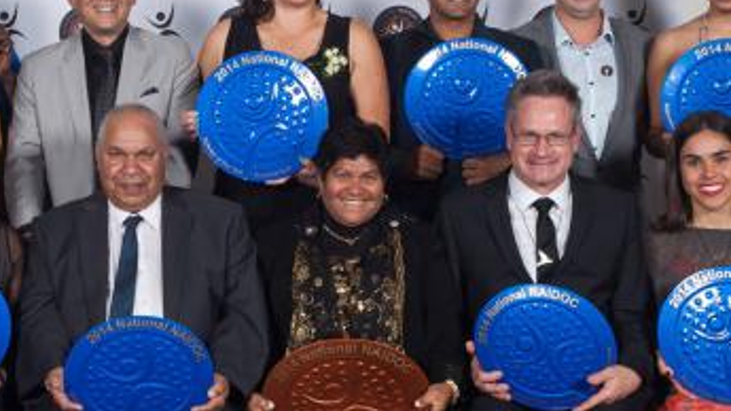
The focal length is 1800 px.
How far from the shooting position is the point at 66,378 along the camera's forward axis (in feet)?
12.8

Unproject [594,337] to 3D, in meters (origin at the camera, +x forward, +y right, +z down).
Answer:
(4.02, 0.50, 0.29)

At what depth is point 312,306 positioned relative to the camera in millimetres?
4112

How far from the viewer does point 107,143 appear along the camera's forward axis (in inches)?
162

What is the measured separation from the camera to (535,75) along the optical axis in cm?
419

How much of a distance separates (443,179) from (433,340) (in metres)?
0.82

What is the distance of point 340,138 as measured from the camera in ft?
13.5

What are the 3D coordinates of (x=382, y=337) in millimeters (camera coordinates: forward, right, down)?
(4067, 37, 297)

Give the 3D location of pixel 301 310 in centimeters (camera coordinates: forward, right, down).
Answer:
(412, -15, 24)

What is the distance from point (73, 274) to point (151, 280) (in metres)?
0.18

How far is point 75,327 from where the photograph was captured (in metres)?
4.08

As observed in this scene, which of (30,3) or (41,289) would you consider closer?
(41,289)

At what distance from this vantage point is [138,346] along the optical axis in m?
3.88

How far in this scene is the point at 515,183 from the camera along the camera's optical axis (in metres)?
4.26

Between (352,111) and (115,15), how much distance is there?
668mm

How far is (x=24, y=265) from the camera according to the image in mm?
4179

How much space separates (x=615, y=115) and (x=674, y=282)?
76 centimetres

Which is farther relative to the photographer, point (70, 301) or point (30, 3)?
point (30, 3)

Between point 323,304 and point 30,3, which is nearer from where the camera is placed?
point 323,304

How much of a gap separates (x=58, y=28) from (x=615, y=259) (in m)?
2.07

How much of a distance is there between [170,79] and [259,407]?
43.9 inches
